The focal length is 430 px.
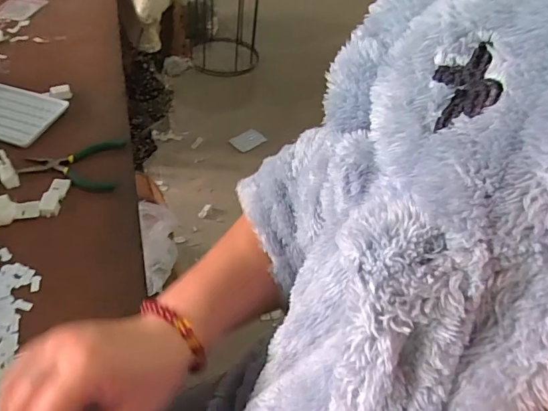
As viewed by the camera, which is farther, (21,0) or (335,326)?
(21,0)

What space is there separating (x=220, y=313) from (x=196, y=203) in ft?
3.812

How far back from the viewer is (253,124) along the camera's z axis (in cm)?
203.6

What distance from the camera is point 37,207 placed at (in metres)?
0.461

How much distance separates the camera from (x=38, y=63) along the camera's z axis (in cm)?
66.6

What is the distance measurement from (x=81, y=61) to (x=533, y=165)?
0.691m

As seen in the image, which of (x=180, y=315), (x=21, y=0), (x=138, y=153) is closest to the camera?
(x=180, y=315)

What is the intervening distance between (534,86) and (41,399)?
0.292m

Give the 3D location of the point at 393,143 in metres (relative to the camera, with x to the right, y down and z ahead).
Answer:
(0.051, -0.026, 0.190)

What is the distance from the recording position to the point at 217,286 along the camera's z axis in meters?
0.339

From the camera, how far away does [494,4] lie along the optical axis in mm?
183

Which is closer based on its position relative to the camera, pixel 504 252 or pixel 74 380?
pixel 504 252

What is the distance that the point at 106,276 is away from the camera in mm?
429

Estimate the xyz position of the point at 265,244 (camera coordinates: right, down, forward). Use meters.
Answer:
(-0.008, 0.033, 0.361)

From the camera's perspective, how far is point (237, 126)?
1990mm

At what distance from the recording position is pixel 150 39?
90.5 cm

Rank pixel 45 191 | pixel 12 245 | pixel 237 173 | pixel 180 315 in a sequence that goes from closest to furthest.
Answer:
pixel 180 315 → pixel 12 245 → pixel 45 191 → pixel 237 173

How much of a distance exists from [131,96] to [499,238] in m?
0.918

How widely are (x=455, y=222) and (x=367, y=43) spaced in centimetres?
11.0

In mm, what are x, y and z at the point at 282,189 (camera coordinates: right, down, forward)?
(7, -14, 369)

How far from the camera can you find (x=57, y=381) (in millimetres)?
250

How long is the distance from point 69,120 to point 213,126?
4.418 feet
